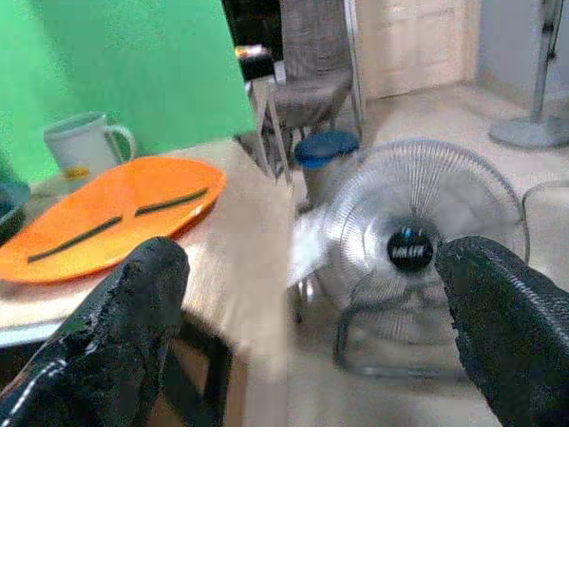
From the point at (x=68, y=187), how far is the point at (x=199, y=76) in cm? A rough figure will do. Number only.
22
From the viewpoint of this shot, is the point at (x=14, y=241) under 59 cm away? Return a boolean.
True
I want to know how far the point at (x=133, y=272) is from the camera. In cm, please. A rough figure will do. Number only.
8
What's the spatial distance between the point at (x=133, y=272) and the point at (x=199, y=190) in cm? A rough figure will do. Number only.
32
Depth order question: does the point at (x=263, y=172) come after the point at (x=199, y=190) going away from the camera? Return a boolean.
True
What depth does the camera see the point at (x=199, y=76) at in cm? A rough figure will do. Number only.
50
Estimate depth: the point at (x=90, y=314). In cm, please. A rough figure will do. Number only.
7
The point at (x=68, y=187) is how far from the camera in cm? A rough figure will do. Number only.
49
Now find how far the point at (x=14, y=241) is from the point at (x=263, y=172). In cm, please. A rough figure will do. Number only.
27
